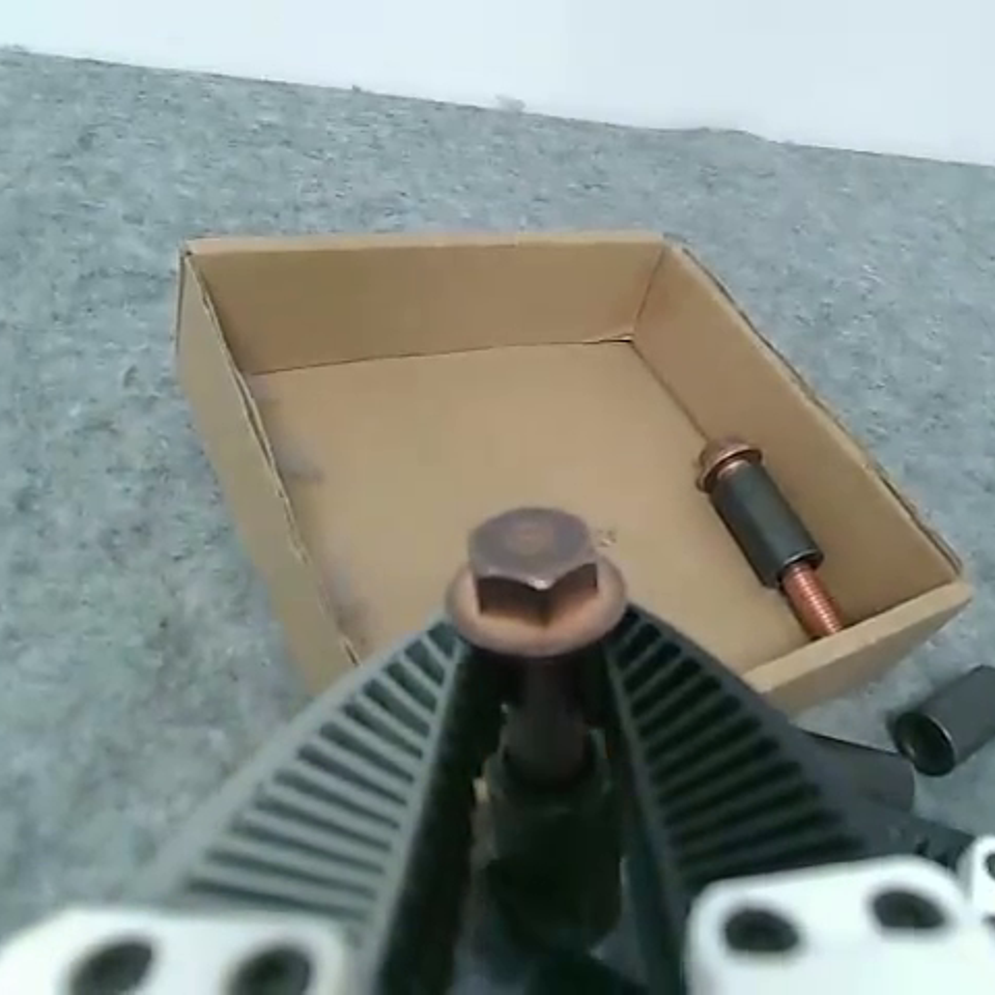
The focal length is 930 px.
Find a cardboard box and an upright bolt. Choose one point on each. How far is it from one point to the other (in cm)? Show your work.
Cardboard box: at (423, 303), depth ≈ 26.8 cm
Upright bolt: at (535, 577), depth ≈ 10.1 cm
Offset in the image plane ≈ 8.0 cm
Depth offset = 26.8 - 10.1 = 16.7 cm
Distance = sqrt(offset in the image plane^2 + depth offset^2) = sqrt(8.0^2 + 16.7^2) = 18.5 cm
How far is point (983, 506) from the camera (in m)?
0.331
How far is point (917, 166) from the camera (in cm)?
55.1
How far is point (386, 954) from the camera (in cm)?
7.4
